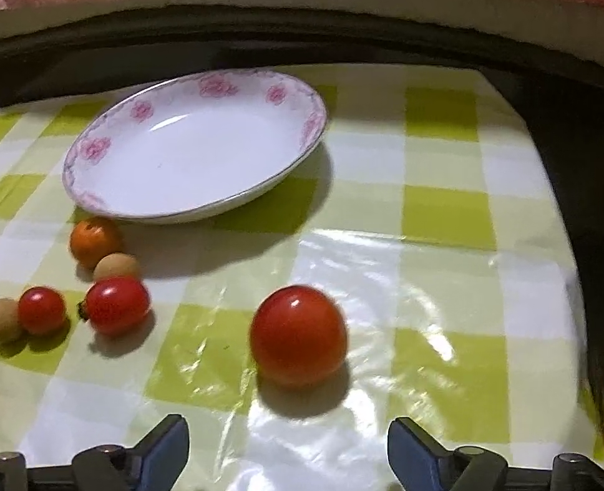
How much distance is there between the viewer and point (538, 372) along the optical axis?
0.628 ft

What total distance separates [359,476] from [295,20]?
346 mm

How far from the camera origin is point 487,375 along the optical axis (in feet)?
0.638

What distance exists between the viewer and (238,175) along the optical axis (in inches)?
11.99

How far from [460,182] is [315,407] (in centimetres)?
18.2

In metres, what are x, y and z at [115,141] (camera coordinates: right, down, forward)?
(-0.143, -0.085, 0.335)

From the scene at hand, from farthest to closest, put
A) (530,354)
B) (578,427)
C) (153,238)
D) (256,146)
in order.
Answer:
(256,146) > (153,238) > (530,354) > (578,427)

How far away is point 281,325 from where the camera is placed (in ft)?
0.599

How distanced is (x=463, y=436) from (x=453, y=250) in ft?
0.360

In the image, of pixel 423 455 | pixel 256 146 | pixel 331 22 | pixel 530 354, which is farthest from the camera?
pixel 331 22

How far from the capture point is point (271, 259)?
10.12 inches

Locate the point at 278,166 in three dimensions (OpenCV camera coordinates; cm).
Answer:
(-1.5, -5.2, 30.1)

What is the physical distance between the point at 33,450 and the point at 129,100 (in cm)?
27.5

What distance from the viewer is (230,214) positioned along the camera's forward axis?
285 mm

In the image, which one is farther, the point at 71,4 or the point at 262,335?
the point at 71,4

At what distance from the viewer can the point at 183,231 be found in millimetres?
278

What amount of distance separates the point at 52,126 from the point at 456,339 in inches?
16.02

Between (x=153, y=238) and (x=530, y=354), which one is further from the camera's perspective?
(x=153, y=238)

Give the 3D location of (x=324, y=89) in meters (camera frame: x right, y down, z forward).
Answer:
(0.019, -0.131, 0.373)

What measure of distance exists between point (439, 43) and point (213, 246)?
0.244m

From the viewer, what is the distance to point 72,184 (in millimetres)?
276

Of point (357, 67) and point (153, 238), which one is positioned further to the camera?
point (357, 67)

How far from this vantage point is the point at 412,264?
247 mm
